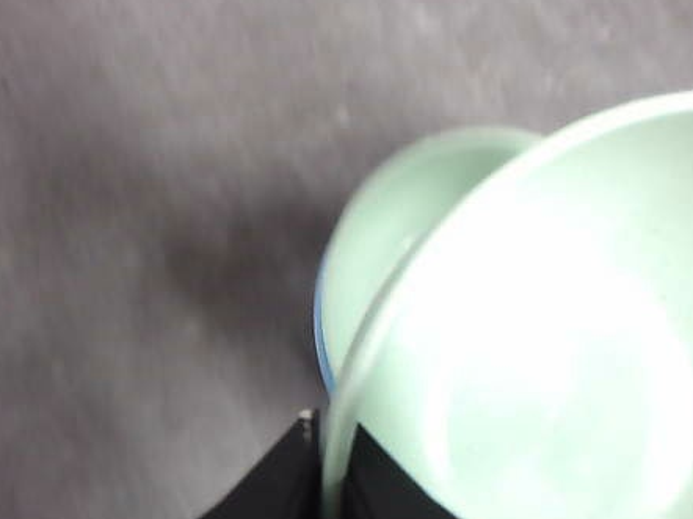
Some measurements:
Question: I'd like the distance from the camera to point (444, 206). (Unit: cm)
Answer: 31.0 centimeters.

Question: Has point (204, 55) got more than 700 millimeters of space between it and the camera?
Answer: No.

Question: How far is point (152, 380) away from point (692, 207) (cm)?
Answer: 22.9 centimeters.

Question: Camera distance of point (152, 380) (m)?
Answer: 0.305 meters.

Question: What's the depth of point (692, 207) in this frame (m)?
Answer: 0.146 meters.

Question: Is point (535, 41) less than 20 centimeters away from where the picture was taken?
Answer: No.

